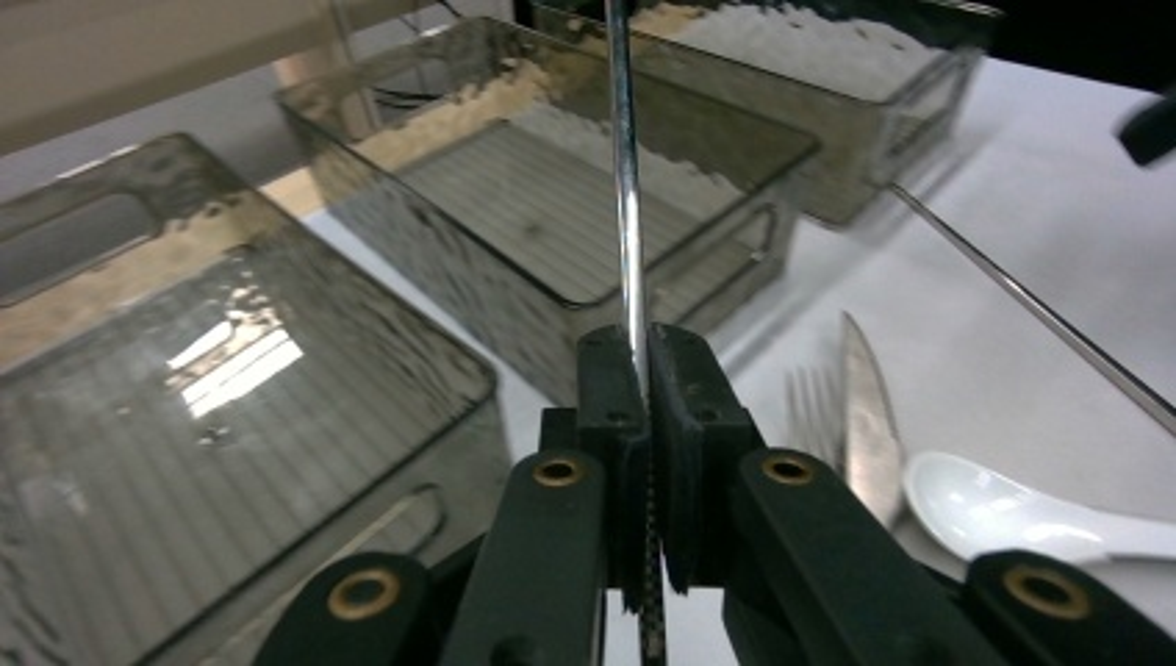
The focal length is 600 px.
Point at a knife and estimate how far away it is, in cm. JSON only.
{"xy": [872, 437], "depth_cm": 23.6}
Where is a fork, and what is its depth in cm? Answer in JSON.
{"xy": [811, 381], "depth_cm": 27.3}
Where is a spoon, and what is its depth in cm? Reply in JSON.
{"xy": [983, 514], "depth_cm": 22.0}
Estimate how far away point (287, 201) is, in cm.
40.6
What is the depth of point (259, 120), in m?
1.55
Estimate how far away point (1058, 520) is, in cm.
21.4
